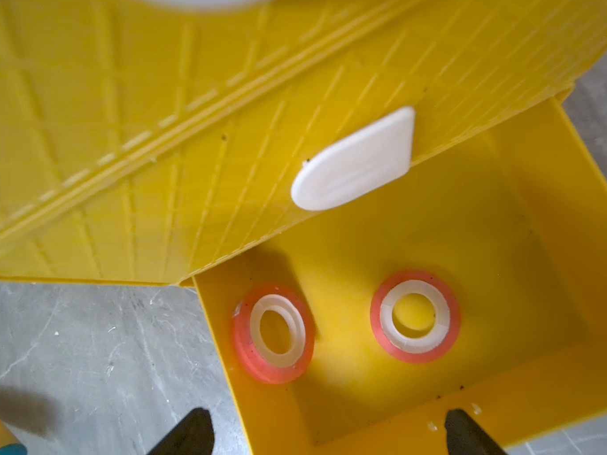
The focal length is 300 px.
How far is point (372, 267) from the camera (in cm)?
19.3
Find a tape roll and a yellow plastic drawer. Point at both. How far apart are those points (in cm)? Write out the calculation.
Tape roll: at (420, 349), depth ≈ 17.8 cm
Yellow plastic drawer: at (580, 338), depth ≈ 16.6 cm
Gap in the image plane ≈ 8.5 cm
Depth gap = 17.8 - 16.6 = 1.2 cm
Straight-line distance = √(gap in the image plane² + depth gap²) = √(8.5² + 1.2²) = 8.6 cm
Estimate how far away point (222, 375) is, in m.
0.208
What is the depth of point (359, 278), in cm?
19.4
